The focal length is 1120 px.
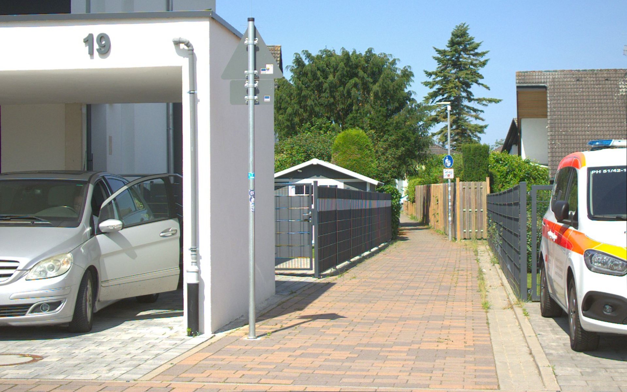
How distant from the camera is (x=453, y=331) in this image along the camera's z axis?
11384 mm

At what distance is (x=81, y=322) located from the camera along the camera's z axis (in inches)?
412

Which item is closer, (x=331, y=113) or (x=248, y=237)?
(x=248, y=237)

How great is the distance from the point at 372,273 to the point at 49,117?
6.92 metres

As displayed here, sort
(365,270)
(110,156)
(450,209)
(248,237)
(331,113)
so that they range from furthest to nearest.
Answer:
(331,113) → (450,209) → (365,270) → (110,156) → (248,237)

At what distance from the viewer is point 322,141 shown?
3970 cm

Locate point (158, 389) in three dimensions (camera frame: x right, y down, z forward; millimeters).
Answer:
(-1063, 1364, 7776)

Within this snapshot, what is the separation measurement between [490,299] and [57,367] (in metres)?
7.46

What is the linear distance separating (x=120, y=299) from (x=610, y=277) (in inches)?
197

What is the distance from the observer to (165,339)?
10401 mm

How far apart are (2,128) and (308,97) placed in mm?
30901

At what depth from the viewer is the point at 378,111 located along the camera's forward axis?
4597cm

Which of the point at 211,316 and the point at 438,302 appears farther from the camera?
the point at 438,302

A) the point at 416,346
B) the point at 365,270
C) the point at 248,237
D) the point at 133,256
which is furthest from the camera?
the point at 365,270

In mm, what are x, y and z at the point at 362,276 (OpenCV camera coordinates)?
(863, 1408, 18737)

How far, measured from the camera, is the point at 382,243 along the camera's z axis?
2834 cm

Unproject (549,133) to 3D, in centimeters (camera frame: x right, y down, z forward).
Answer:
(1382, -337, 6496)

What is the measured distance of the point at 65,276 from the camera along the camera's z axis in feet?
33.9

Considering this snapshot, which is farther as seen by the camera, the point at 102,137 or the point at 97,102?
the point at 102,137

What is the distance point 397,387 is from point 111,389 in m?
2.00

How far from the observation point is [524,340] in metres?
10.7

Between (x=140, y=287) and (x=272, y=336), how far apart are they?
5.49 feet

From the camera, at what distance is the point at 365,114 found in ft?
137
